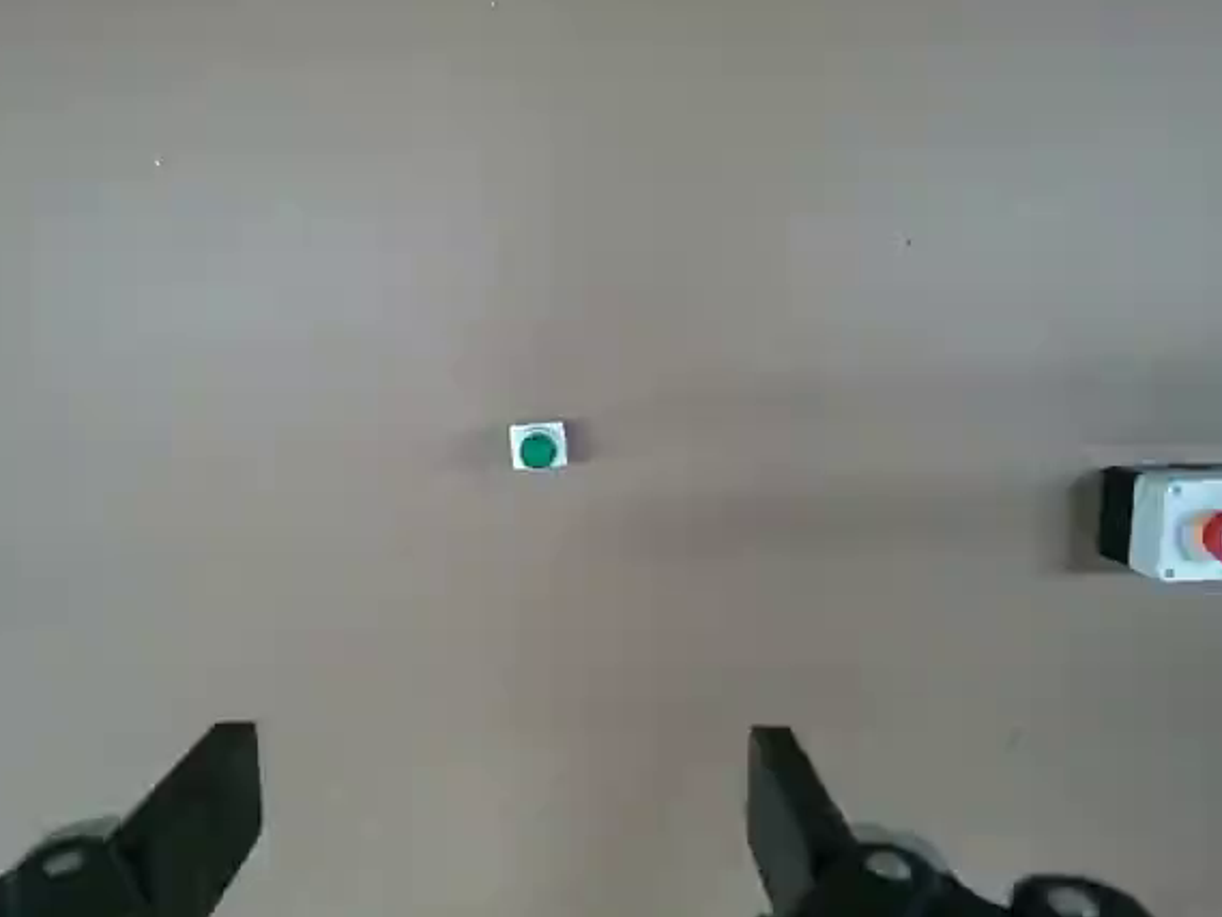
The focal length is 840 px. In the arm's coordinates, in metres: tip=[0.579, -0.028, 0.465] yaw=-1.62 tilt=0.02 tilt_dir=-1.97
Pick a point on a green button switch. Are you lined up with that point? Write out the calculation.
Green button switch: pixel (535, 445)
Where the gripper would land: (538, 464)
Error right in the image ≈ -0.002 m
Error up in the image ≈ 0.012 m
Image right, in the arm's axes = (cos(yaw), sin(yaw)) = (cos(-1.62), sin(-1.62)) = (-0.049, -0.999)
Image up, in the arm's axes = (-sin(yaw), cos(yaw)) = (0.999, -0.049)
Move = error right * image right + error up * image up = -0.002 * (-0.049, -0.999) + 0.012 * (0.999, -0.049) = (0.012, 0.001) m
New position = tip + move = (0.579, -0.028) + (0.012, 0.001) = (0.591, -0.027) m
Distance to move = sqrt(0.012^2 + 0.001^2) = 0.012 m
Lined up (within 0.02 m)? 0.012 < 0.02, so yes
